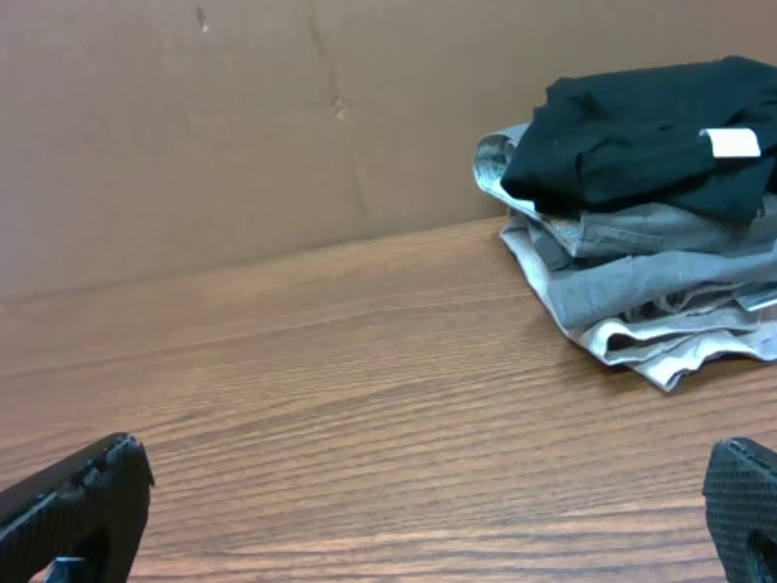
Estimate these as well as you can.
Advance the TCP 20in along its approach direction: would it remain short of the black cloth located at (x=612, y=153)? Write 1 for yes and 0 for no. 0
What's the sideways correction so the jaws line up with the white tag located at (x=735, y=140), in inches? That's 7.2in right.
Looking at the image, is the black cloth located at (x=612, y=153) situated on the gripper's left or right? From what I can see, right.
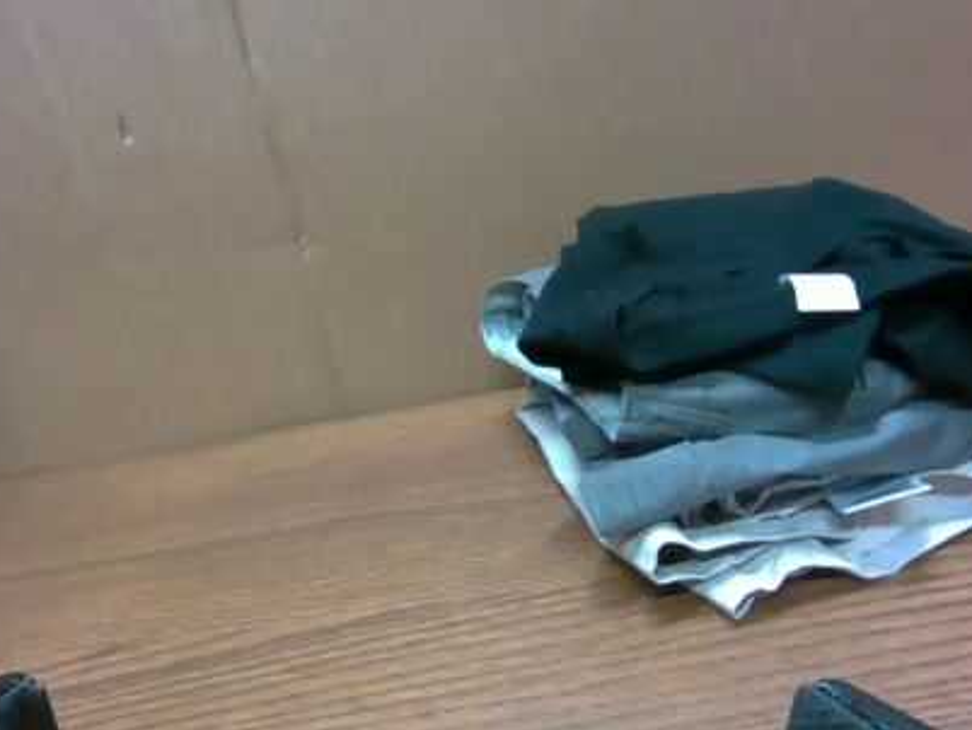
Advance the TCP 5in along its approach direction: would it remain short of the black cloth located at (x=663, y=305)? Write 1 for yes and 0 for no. 1
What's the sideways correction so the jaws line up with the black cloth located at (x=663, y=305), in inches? That's 4.5in right.
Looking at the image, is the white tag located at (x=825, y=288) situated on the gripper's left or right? From what I can see, right.
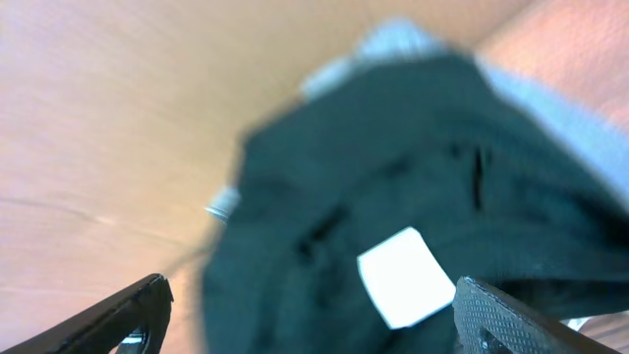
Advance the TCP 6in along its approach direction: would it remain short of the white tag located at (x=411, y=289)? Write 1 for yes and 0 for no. 0
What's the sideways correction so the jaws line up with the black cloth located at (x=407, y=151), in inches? That's 2.4in right.
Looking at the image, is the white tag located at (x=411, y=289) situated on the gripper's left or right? From what I can see, right.
